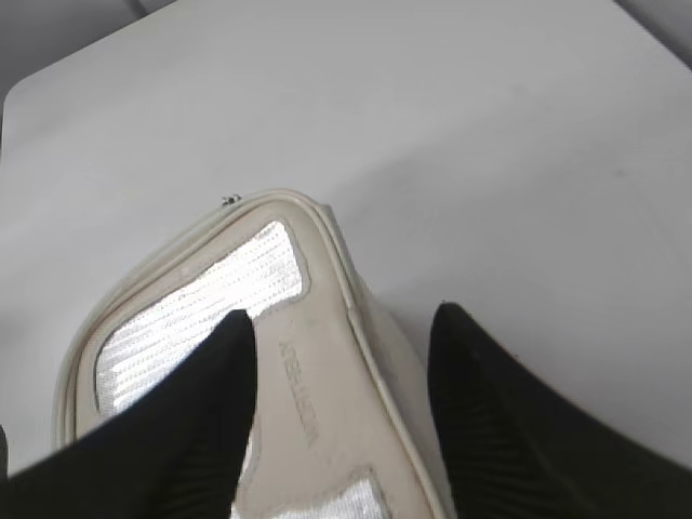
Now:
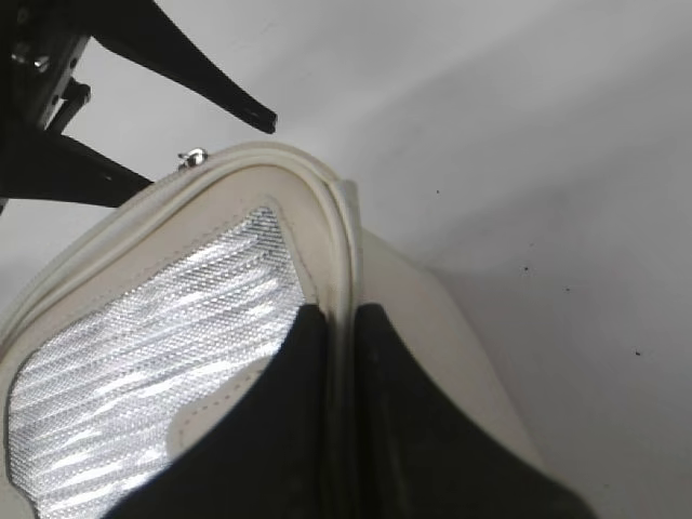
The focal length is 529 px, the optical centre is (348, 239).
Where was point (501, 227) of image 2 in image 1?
[433, 268]
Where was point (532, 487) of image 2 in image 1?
on the gripper
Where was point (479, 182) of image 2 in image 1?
[418, 239]
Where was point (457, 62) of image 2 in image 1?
[402, 159]
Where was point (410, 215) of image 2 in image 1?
[369, 262]
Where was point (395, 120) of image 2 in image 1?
[358, 197]
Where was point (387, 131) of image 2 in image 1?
[352, 204]
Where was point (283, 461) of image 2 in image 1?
on the gripper
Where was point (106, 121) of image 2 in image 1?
[119, 193]
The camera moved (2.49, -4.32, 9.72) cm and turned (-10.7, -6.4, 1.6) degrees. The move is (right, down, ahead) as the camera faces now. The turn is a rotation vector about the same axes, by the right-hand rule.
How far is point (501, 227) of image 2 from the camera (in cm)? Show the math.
Match in image 1: (433, 268)
Lens distortion: small
With the camera's turn undone = (433, 268) rotated by (10.7, 6.4, -1.6) degrees = (495, 165)
Shift in y = 165 - 227 = -62 px
Pixels from centre = 165 - 239 = -74 px
Depth = (focal length * move down - pixels from centre * move ahead) / shift = (529 * (-4.32) - (-74) * 9.72) / (-62) = (-2285.28 - (-719.28)) / (-62) = -1566 / (-62) = 25.3 cm
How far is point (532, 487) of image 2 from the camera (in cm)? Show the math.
Match in image 1: it moves with the camera, so can't triangulate
Depth ≈ 5.9 cm
